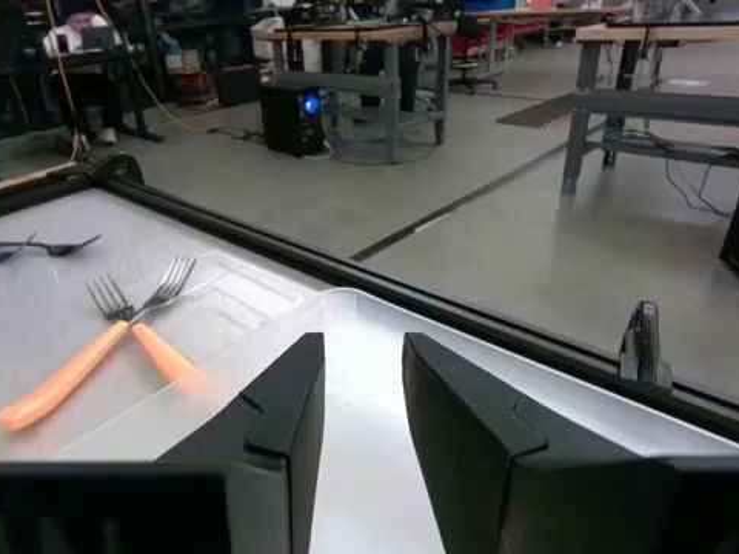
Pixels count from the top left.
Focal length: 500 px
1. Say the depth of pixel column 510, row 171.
3.077 m
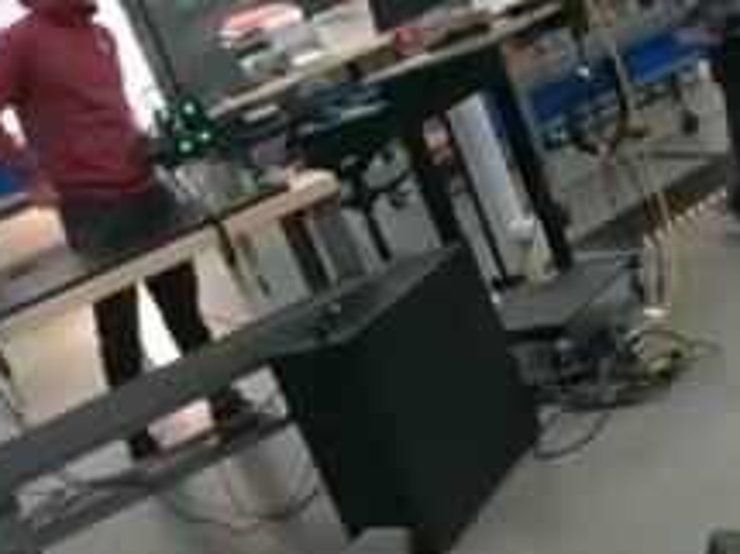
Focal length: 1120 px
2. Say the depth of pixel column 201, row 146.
3.020 m
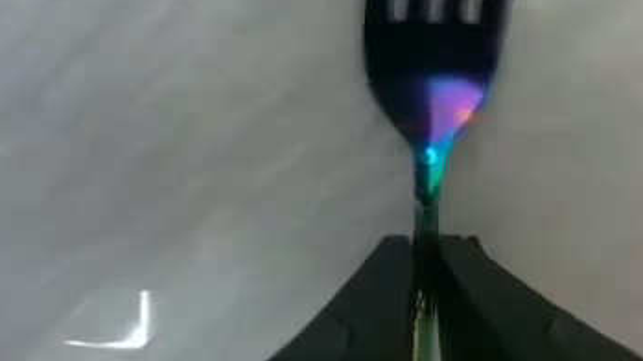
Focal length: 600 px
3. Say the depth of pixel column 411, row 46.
0.093 m
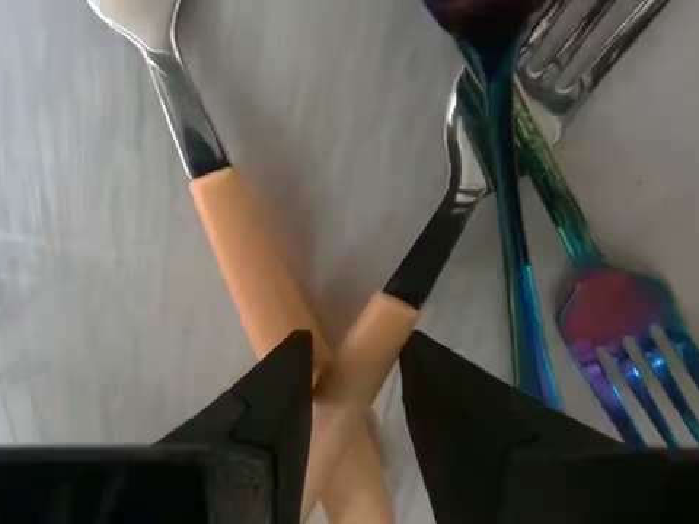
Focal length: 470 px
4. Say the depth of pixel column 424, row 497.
0.142 m
